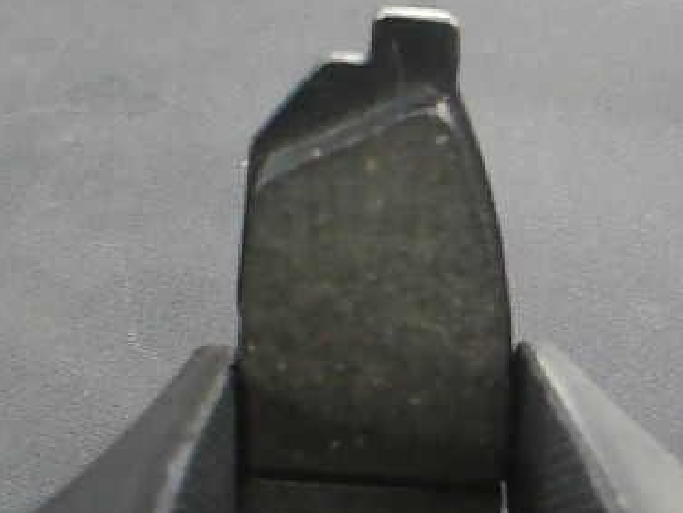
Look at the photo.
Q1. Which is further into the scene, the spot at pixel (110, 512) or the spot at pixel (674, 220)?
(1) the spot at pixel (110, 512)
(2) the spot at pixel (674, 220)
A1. 2

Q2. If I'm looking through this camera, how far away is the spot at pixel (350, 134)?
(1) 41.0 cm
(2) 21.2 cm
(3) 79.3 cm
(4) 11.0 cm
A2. 4

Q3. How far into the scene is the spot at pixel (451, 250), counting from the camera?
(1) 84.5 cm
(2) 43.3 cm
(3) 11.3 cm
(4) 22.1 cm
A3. 3

